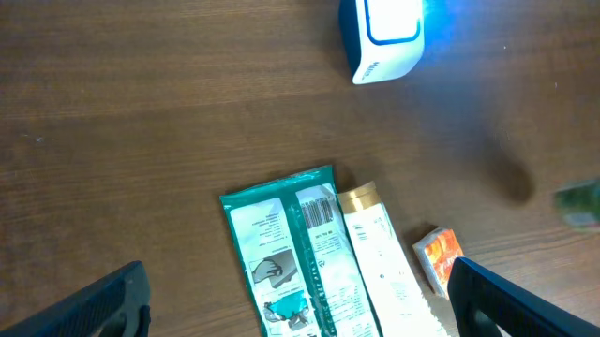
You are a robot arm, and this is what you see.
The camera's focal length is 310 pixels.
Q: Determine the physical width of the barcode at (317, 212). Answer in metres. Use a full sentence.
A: Side to side, the width of the barcode at (317, 212) is about 0.035 metres.
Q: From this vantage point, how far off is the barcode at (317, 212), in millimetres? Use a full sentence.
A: The barcode at (317, 212) lies at roughly 372 millimetres from the camera.
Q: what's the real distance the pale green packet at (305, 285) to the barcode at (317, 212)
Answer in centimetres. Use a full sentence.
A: The distance separating the pale green packet at (305, 285) and the barcode at (317, 212) is roughly 8.7 centimetres.
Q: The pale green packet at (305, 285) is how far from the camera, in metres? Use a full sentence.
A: The distance between the lens and the pale green packet at (305, 285) is 0.351 metres.
